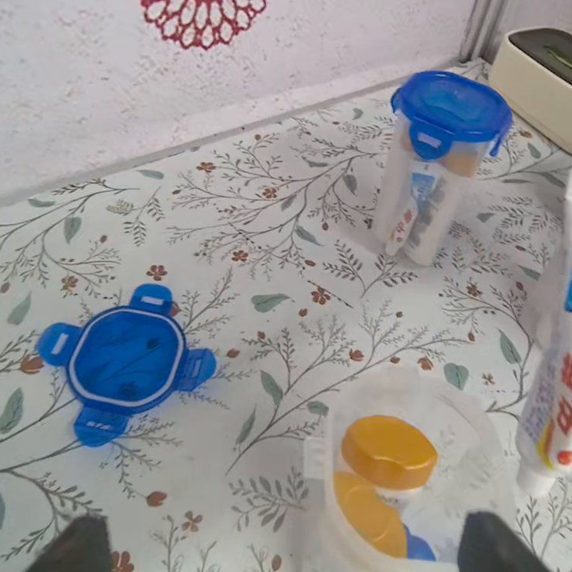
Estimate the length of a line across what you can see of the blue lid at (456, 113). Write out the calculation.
True span ≈ 8.5 cm
Edge pixels: (406, 117), (509, 110)
Span in the image = √((509 − 406)² + (117 − 110)²) = 103 px
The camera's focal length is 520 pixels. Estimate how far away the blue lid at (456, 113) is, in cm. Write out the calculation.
Distance from the camera = focal length × true span / span in the image = 520 × 8.5 / 103 = 42.9 cm
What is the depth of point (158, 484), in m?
0.327
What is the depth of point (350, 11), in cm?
64.4
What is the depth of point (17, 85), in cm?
45.3
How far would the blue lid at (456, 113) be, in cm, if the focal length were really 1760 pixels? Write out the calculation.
Distance from the camera = focal length × true span / span in the image = 1760 × 8.5 / 103 = 145.2 cm
